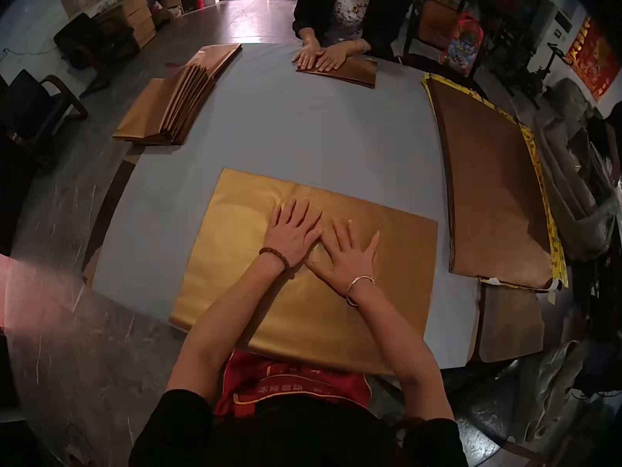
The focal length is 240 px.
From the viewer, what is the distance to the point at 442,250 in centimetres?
47.9

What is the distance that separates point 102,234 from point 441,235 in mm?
811

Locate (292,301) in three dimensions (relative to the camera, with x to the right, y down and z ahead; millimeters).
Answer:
(-34, 127, 432)

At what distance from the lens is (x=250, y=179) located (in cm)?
49.2

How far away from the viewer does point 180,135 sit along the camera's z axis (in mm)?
496

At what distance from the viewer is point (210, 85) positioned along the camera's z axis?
0.559 metres

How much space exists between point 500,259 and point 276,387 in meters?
0.599

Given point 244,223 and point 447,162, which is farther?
point 447,162

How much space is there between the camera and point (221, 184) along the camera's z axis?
19.10 inches

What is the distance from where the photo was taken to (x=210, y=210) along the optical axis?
46.3 cm

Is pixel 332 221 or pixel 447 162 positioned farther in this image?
pixel 447 162

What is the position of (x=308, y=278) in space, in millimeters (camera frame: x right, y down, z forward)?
(-5, 84, 446)

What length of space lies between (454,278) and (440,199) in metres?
0.190

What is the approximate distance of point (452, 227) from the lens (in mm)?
491

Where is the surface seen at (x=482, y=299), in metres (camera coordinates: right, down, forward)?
(0.420, 0.157, 0.453)

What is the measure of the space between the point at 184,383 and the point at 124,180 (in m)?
0.527

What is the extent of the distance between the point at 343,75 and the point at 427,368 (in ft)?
2.521

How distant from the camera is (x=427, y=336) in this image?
1.397ft

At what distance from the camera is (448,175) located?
0.537 meters

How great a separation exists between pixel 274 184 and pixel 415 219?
320 millimetres
